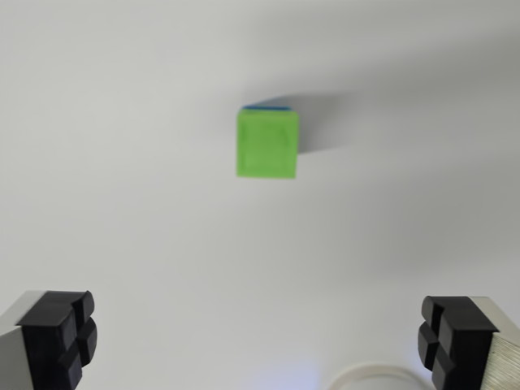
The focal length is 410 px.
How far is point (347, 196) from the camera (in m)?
0.477
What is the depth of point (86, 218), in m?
0.493
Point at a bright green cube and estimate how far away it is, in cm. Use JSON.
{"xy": [268, 132], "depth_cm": 35.6}
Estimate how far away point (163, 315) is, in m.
0.530
